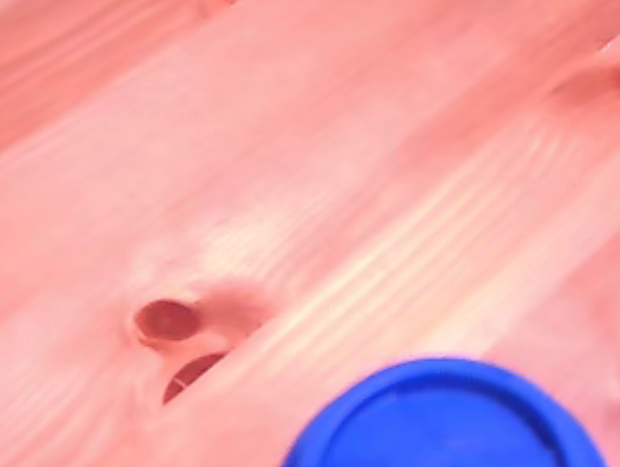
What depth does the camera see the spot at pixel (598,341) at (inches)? 9.3 in
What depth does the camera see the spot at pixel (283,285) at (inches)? 9.8 in
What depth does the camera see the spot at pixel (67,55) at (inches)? 11.6 in
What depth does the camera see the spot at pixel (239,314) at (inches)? 9.7 in
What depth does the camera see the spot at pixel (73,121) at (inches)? 11.1 in
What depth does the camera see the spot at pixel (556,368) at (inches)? 9.2 in
